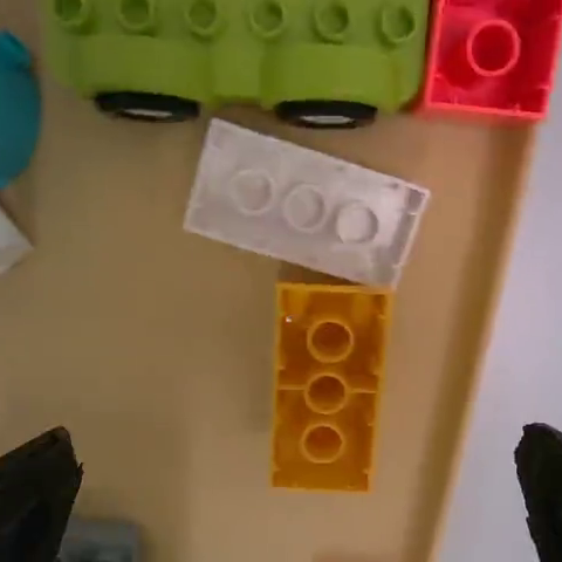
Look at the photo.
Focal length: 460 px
<question>how to center the jaws on the block located at <331, 327>? left or right, up or down, how much
A rough figure will do. Answer in a sentence.</question>
<answer>The sideways and vertical offset from the gripper's axis to the block located at <331, 327> is 1 cm right and 0 cm up.</answer>
<question>Is the gripper going to be short of the block located at <331, 327> even after moving 2 cm in the direction it points? (Y/N)</question>
<answer>Y</answer>
